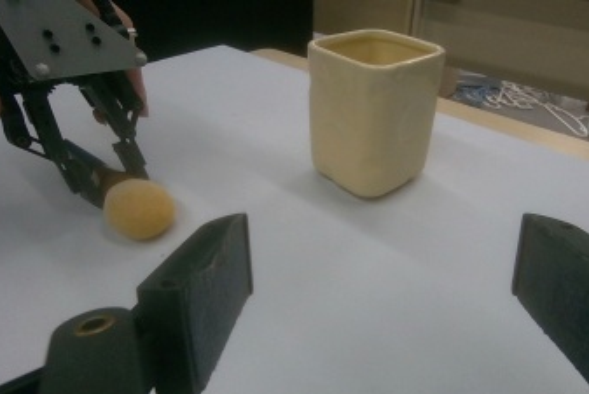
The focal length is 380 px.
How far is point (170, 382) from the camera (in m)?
0.066
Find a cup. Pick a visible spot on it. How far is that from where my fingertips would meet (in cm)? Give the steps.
Where the fingertips would meet: pixel (377, 232), depth ≈ 11.2 cm
Cup: pixel (376, 121), depth ≈ 26.5 cm
Forward = object depth - fingertip depth = 26.5 - 11.2 = 15.3 cm
Right of the fingertips ≈ 1.2 cm
Down from the fingertips ≈ -6.8 cm
Total distance = √(forward² + right² + down²) = √(15.3² + 1.2² + (-6.8)²) = 16.8 cm
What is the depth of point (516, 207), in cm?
31.2
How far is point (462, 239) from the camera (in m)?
0.280
